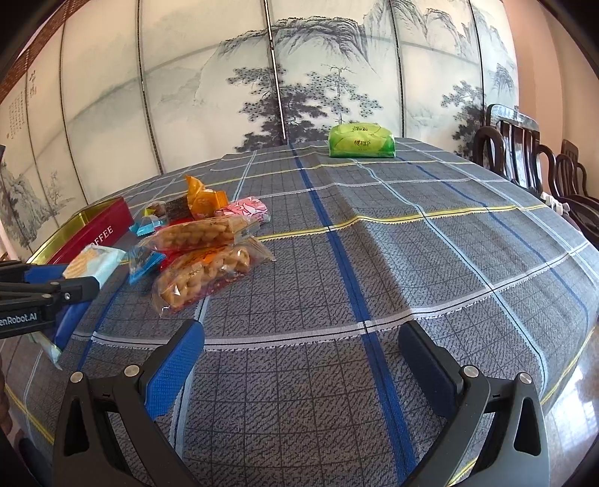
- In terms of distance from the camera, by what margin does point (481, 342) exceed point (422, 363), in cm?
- 2.1 cm
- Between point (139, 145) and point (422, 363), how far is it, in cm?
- 102.0 cm
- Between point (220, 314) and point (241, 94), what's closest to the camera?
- point (220, 314)
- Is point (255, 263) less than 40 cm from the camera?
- yes
